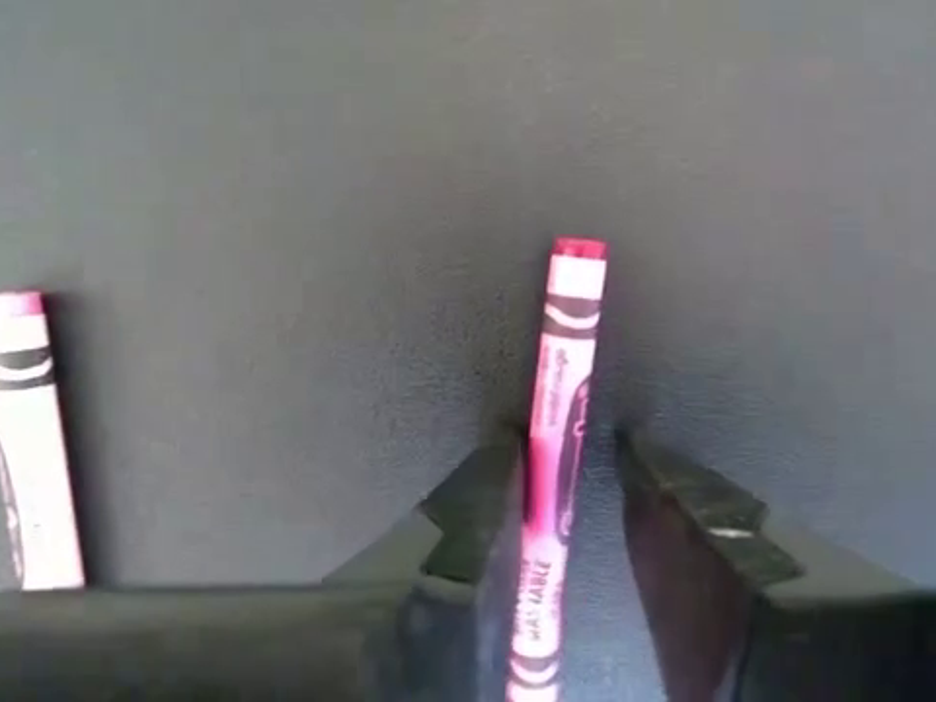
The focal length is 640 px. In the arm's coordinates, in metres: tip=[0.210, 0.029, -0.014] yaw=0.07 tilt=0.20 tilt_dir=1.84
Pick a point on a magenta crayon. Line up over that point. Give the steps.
Magenta crayon: pixel (560, 439)
Spot straight below the gripper: (581, 460)
Error right in the image ≈ -0.003 m
Error up in the image ≈ 0.008 m
Image right, in the arm's axes = (cos(yaw), sin(yaw)) = (cos(0.07), sin(0.07)) = (0.998, 0.070)
Image up, in the arm's axes = (-sin(yaw), cos(yaw)) = (-0.070, 0.998)
Move = error right × image right + error up × image up = -0.003 × (0.998, 0.070) + 0.008 × (-0.070, 0.998) = (-0.004, 0.008) m
Goal = tip + move = (0.210, 0.029) + (-0.004, 0.008) = (0.206, 0.037) m
Length of the move = √((-0.004)² + 0.008²) = 0.009 m
Lined up already (within 0.02 m)? 0.009 < 0.02, so yes
